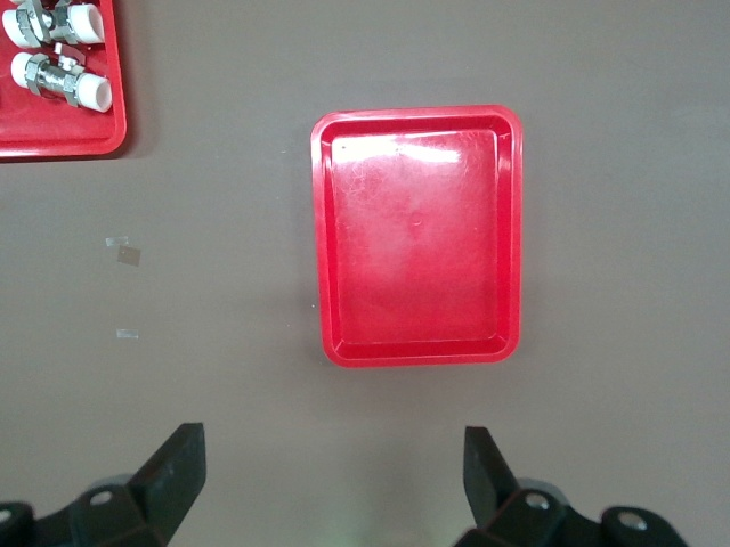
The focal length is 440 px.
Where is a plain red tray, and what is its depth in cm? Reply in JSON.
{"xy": [416, 252], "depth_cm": 60.0}
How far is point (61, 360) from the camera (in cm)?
63.5
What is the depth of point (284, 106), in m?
0.574
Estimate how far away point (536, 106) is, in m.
0.569
